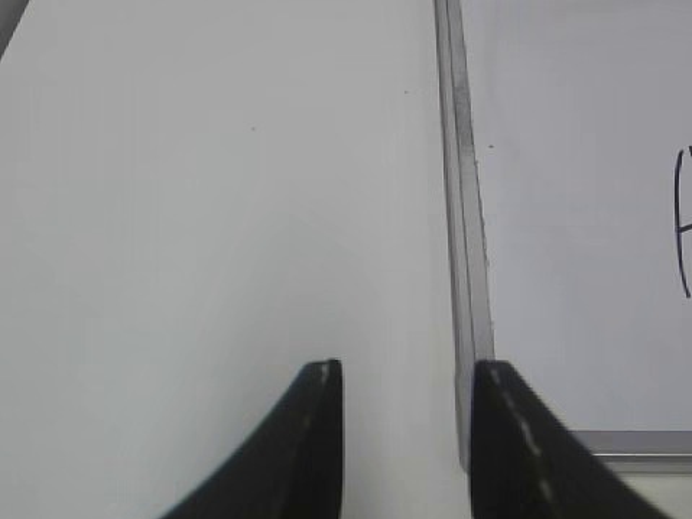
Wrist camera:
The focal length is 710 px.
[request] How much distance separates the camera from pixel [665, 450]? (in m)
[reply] Relative to the camera, pixel [665, 450] sits at a depth of 0.331m.
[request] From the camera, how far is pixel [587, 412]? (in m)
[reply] The z-distance from the camera to pixel [587, 412] is 0.344m.
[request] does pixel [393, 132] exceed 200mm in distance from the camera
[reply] yes
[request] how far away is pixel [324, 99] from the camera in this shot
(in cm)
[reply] Along the camera's viewing axis, pixel [324, 99] is 48.6cm out.
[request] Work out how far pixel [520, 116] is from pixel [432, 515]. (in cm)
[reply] The Euclidean distance from pixel [520, 116] to pixel [432, 515] measures 26.1cm.
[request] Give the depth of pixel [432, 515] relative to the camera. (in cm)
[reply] Pixel [432, 515] lies at roughly 32.4cm from the camera.
